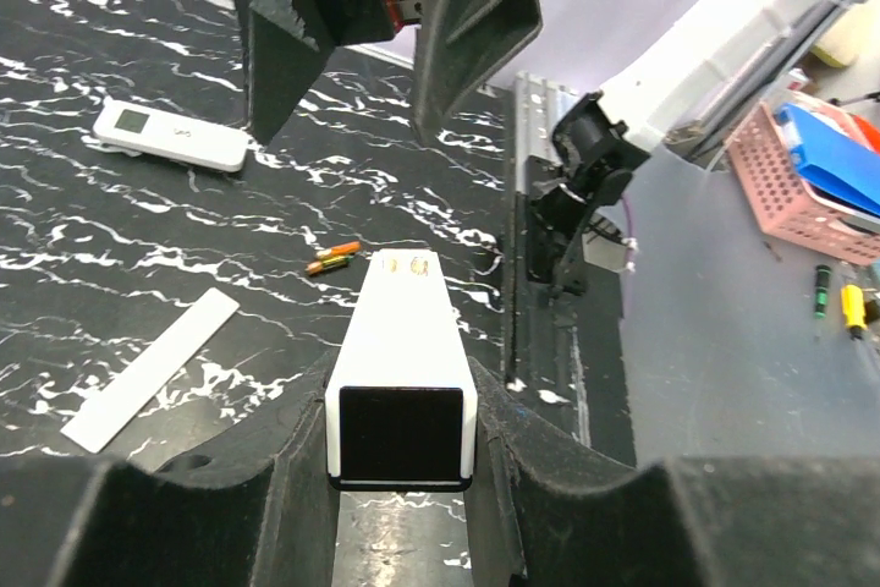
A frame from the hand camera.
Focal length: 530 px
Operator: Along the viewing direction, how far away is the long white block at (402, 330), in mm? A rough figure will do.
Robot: about 130 mm
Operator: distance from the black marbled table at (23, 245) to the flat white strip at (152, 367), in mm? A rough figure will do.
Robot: about 151 mm
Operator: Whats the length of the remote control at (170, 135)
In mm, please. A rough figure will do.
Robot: about 135 mm
